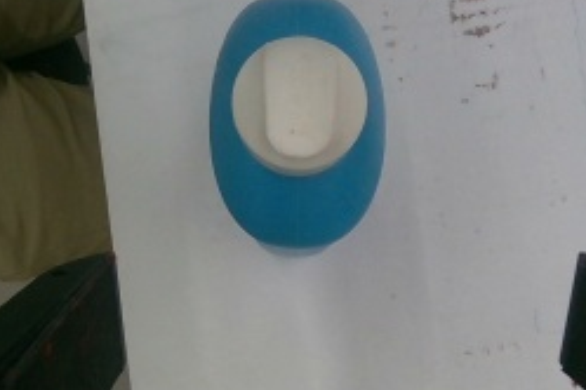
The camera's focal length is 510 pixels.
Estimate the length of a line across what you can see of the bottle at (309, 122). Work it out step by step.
True size ~ 5.1 cm
Endpoints: (210, 122), (384, 122)
Size in the image = 384 - 210 = 174 px
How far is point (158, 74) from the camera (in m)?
0.315
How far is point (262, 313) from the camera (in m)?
0.314
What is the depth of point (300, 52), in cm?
11.9
